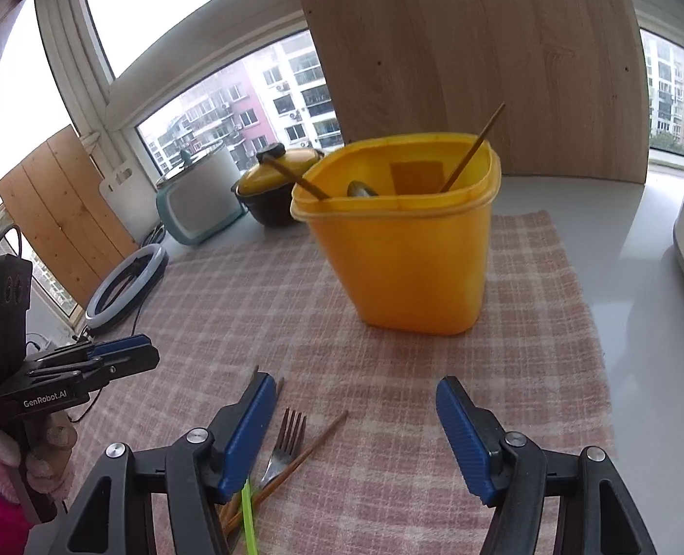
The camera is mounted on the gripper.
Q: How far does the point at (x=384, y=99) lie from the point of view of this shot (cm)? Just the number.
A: 40.5
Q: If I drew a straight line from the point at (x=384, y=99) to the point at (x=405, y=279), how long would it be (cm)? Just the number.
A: 34.4
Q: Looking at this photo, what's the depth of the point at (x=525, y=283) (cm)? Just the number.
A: 25.7
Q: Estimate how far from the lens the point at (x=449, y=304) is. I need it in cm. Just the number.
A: 21.4
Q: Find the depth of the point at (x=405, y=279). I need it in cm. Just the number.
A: 20.7
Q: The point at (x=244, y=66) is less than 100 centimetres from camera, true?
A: Yes.
